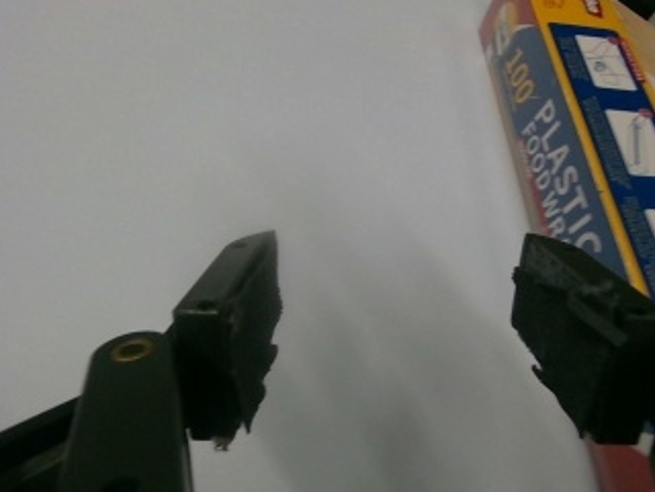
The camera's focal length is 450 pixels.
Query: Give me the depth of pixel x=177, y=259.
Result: 7.8 in
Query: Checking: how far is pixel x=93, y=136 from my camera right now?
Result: 8.8 in
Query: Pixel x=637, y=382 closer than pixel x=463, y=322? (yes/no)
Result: yes
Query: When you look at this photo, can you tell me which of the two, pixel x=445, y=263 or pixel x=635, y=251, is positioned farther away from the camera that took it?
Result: pixel x=445, y=263
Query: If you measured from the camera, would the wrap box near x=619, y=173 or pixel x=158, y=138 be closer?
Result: the wrap box near x=619, y=173
